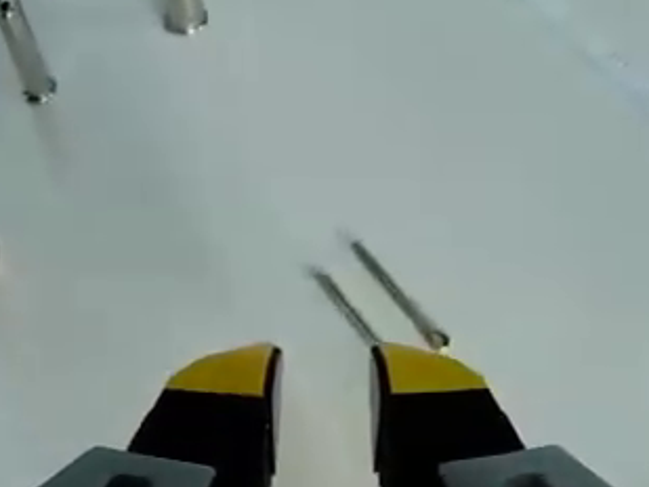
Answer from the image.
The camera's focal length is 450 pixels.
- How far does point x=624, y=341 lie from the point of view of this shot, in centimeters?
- It's 16.7 centimeters away.
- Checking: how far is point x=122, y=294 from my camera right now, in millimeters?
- Close to 148 millimeters.
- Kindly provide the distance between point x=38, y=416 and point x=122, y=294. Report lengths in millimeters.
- approx 57 millimeters
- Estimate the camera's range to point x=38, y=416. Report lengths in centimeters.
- It's roughly 12.3 centimeters from the lens.
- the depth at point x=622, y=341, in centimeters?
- Looks like 16.6 centimeters.
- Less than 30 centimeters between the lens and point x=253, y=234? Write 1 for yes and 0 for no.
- 1
